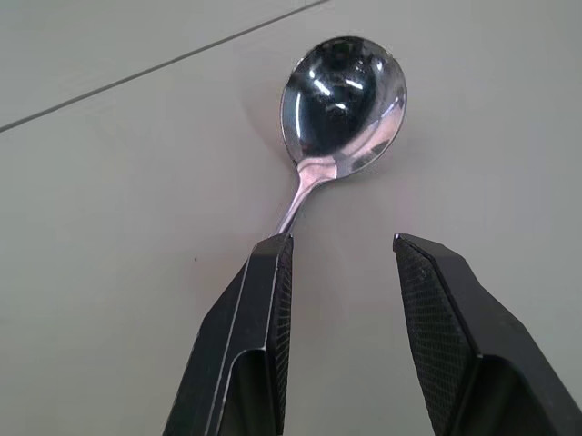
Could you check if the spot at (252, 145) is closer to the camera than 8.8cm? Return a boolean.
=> false
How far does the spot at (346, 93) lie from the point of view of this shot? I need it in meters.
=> 0.124m
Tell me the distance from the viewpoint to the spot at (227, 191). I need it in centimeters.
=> 13.0cm
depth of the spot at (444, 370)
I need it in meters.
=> 0.065m
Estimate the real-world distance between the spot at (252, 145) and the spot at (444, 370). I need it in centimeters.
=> 10.3cm
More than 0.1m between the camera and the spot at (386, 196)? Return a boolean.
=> true
